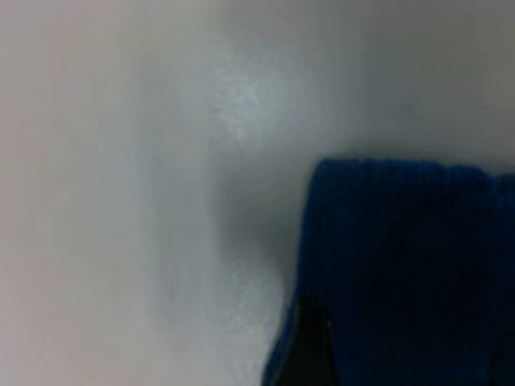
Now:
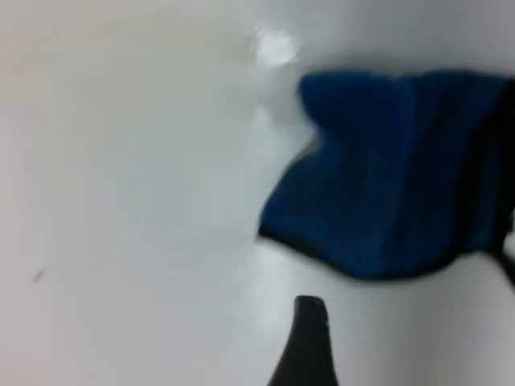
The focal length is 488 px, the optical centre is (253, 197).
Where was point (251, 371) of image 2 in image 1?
out of view
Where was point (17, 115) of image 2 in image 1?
out of view
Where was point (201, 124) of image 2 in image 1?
out of view
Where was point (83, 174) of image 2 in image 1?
out of view
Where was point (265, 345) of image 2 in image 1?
out of view
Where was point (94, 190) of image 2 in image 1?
out of view
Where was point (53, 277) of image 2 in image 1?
out of view
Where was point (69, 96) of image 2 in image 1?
out of view
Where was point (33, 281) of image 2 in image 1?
out of view
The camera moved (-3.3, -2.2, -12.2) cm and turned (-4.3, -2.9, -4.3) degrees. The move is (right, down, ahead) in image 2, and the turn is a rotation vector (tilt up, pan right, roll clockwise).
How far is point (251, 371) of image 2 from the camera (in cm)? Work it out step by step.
Match in image 1: out of view, so can't triangulate
Depth by eye ~ 30.1 cm
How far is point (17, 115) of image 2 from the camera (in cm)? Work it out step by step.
Match in image 1: out of view, so can't triangulate
Depth by eye ~ 24.0 cm
